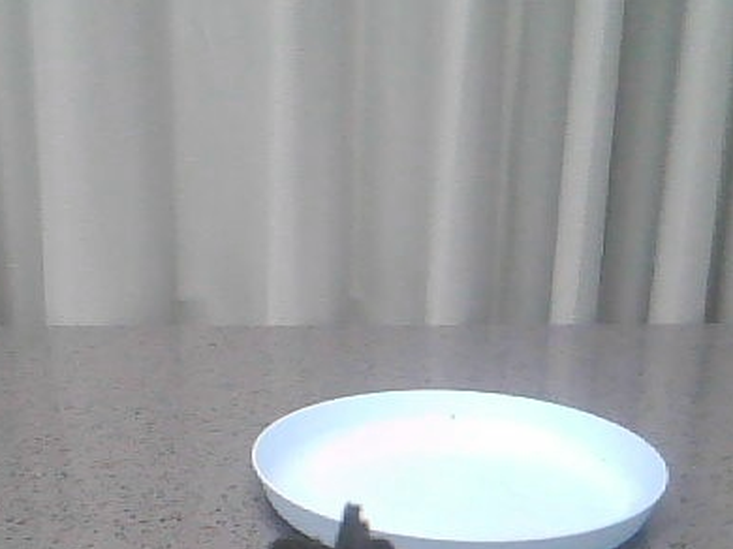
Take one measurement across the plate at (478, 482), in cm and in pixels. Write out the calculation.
Physical span ≈ 17.3 cm
Edge pixels: (257, 472), (662, 493)
Apparent span = √((662 − 257)² + (493 − 472)²) = 406 px
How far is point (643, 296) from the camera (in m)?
0.78
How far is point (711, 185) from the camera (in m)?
0.75
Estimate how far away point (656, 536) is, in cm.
38.6
